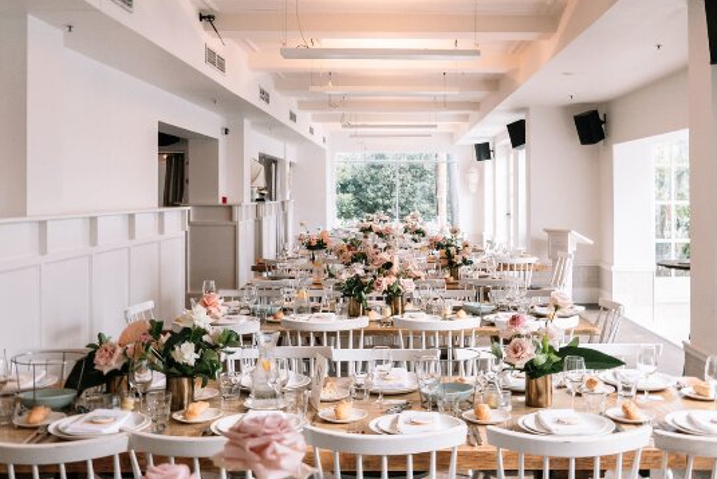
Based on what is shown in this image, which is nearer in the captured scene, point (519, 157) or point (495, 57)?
point (495, 57)

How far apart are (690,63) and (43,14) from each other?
4283mm

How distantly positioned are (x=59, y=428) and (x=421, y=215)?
1976 cm

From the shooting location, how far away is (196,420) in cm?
290

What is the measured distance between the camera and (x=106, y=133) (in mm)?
7539

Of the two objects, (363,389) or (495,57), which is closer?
(363,389)

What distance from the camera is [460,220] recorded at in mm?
20876

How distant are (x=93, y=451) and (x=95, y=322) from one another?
474 centimetres

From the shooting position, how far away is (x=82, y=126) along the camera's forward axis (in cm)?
696

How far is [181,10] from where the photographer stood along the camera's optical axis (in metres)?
7.35

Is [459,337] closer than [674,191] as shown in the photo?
Yes

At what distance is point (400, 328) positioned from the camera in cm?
474

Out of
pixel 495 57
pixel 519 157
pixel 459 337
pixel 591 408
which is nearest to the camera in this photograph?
pixel 591 408

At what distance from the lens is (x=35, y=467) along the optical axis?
2292mm

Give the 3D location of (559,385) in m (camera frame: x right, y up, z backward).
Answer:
(0.84, -0.61, -3.42)

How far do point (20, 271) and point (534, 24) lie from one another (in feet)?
17.0

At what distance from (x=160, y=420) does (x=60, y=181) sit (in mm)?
4053

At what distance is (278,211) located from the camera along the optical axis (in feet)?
54.2

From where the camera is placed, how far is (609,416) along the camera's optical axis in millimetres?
2882

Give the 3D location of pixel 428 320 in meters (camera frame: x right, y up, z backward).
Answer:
(0.41, -0.47, -4.79)

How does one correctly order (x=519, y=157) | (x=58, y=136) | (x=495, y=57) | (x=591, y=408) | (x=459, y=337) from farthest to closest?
(x=519, y=157)
(x=495, y=57)
(x=58, y=136)
(x=459, y=337)
(x=591, y=408)

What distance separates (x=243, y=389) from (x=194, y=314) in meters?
0.42

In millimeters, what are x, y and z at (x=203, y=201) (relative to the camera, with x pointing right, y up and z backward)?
(-2148, 515, -11511)
